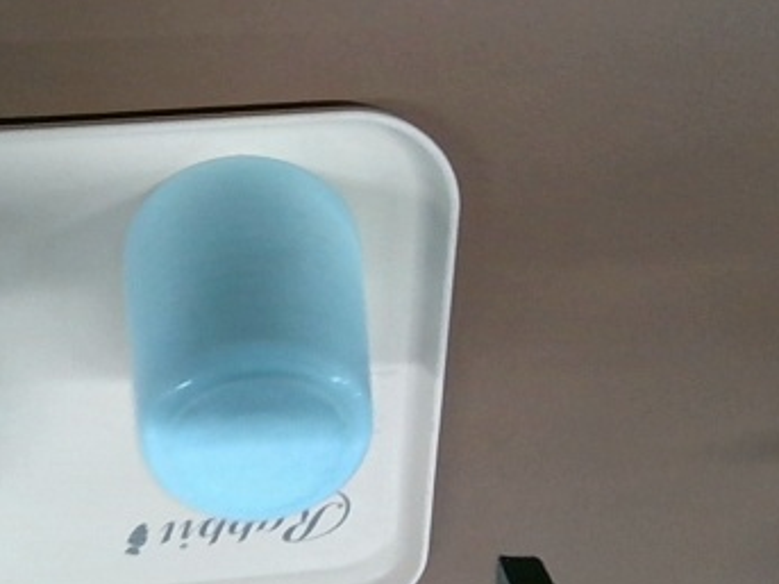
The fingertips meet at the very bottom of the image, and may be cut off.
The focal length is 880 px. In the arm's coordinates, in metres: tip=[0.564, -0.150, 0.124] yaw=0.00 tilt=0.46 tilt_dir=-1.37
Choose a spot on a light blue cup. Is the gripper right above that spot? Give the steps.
Light blue cup: pixel (246, 267)
Where the gripper would land: (231, 420)
Offset right in the picture ≈ 0.007 m
Offset up in the picture ≈ 0.020 m
Picture right, in the arm's axes = (cos(yaw), sin(yaw)) = (cos(0.00), sin(0.00)) = (1.000, 0.000)
Picture up, in the arm's axes = (-sin(yaw), cos(yaw)) = (0.000, 1.000)
Move = offset right × picture right + offset up × picture up = 0.007 × (1.000, 0.000) + 0.020 × (0.000, 1.000) = (0.007, 0.020) m
Goal = tip + move = (0.564, -0.150) + (0.007, 0.020) = (0.571, -0.130) m
Distance to move = √(0.007² + 0.020²) = 0.021 m
Lined up (within 0.02 m)? 0.021 ≥ 0.02, so no
